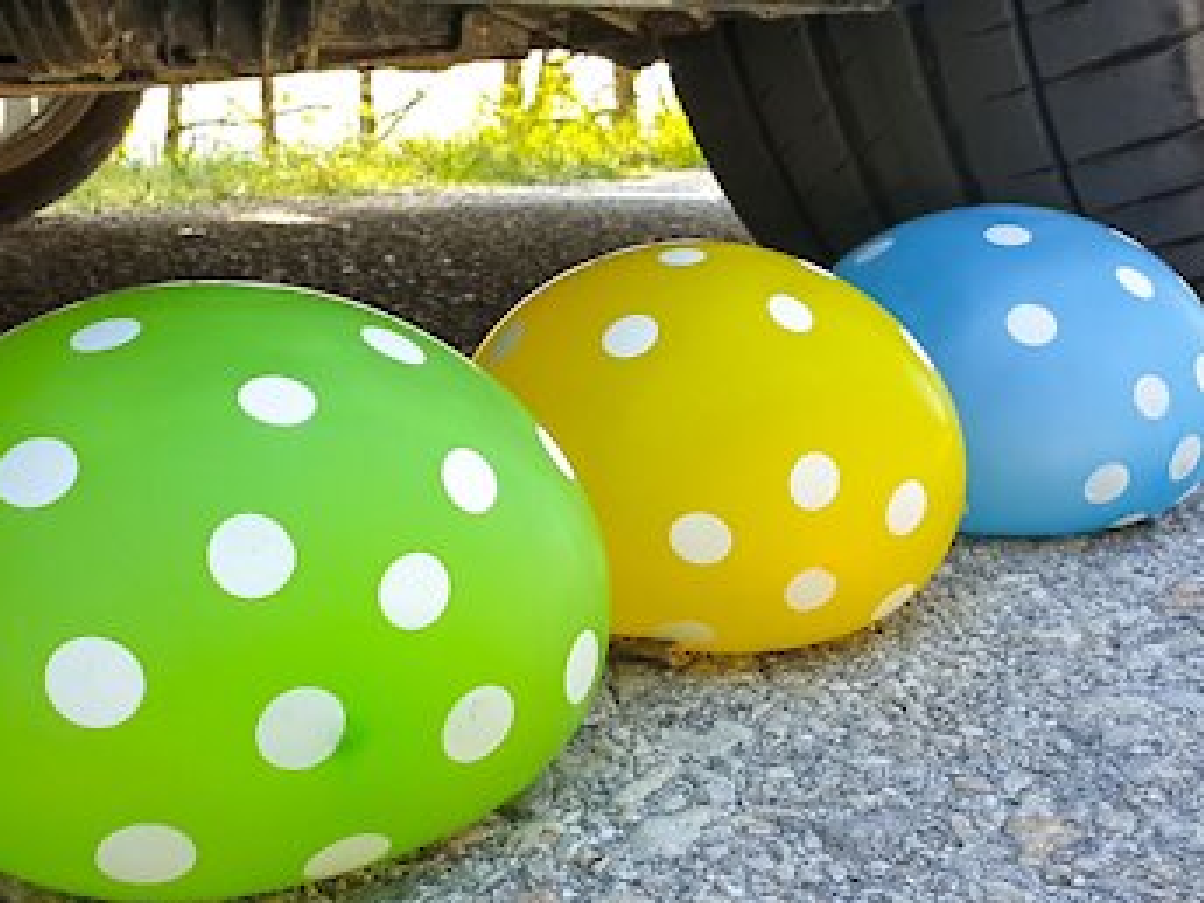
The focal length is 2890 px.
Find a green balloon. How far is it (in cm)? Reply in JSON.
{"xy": [204, 600], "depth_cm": 100.3}
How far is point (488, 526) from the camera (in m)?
1.058
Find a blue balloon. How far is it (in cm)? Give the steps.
Location: (1058, 365)
Endpoints: (911, 222), (1188, 495)
Span in the image = √((1188 − 911)² + (495 − 222)²) = 389 px
Actual span ≈ 19.5 cm
Depth = focal length × actual span / span in the image = 2890 × 19.5 / 389 = 144.9 cm
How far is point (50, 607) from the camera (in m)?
0.998
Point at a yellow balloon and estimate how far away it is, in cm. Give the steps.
Location: (740, 439)
Endpoints: (540, 288), (922, 582)
Span in the image = √((922 − 540)² + (582 − 288)²) = 482 px
Actual span ≈ 20.8 cm
Depth = focal length × actual span / span in the image = 2890 × 20.8 / 482 = 124.7 cm
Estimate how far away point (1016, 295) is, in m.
1.450
